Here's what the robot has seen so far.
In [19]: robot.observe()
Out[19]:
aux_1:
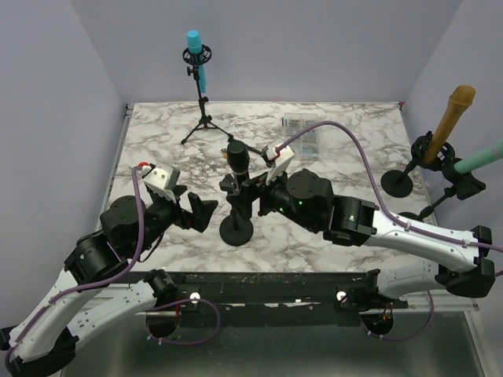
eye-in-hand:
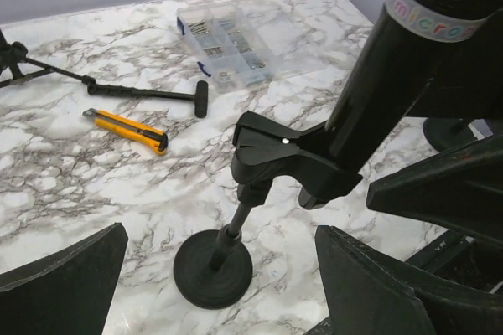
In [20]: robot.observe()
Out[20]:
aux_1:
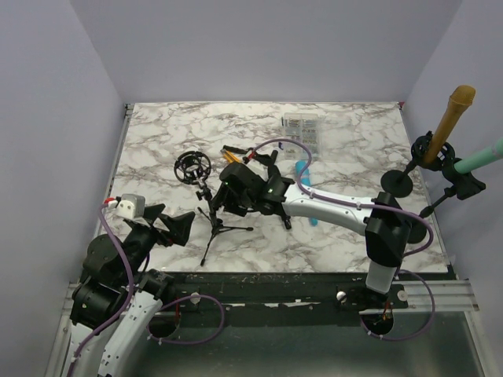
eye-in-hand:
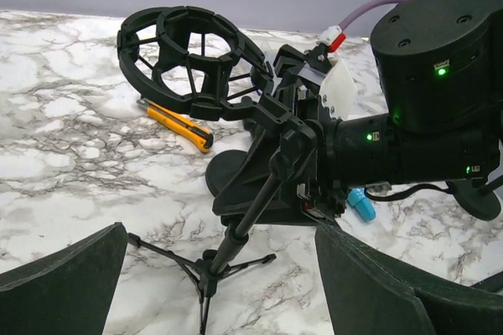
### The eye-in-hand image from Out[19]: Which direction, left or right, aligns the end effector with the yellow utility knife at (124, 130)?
Left

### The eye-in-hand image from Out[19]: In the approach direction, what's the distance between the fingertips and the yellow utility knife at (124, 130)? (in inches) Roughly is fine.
13 inches

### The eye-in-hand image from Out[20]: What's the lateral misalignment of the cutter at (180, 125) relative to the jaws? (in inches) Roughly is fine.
3 inches left

